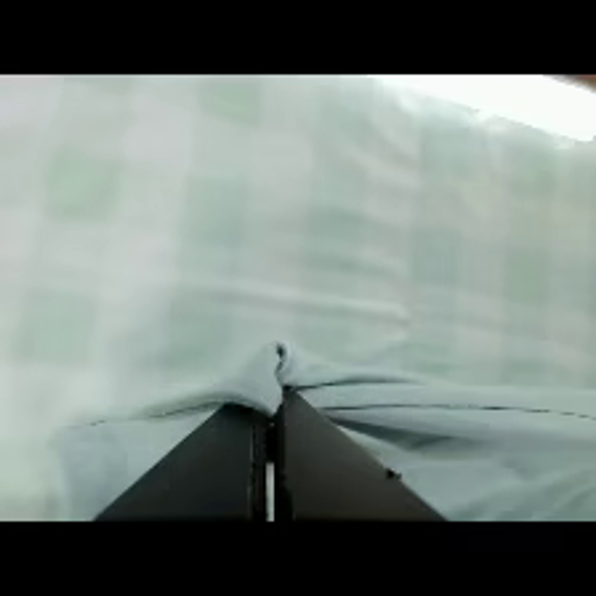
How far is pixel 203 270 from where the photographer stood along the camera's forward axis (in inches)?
14.68

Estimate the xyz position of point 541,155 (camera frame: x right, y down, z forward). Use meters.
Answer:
(0.195, -0.113, 0.471)

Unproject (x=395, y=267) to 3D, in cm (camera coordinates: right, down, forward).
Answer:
(7.7, -2.7, 41.9)

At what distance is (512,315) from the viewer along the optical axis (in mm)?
450

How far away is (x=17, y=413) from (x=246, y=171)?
0.189m

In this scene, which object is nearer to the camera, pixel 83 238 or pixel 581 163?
pixel 83 238

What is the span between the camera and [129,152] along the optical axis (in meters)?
0.363

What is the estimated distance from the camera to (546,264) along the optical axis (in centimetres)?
46.5

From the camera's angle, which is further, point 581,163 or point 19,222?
point 581,163

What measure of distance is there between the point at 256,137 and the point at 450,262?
156 mm

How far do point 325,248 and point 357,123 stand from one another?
88 millimetres

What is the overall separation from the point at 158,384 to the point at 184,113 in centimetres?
16.0

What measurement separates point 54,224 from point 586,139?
1.288 ft

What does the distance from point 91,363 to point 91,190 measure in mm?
96

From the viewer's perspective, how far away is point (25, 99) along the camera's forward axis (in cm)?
34.6

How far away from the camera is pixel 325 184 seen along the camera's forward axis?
0.406m

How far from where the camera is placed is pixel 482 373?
0.436m

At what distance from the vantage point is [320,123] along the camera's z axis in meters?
0.408

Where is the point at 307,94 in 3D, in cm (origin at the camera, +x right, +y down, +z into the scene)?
(1.9, -13.6, 40.6)

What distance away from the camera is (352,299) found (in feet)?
1.333
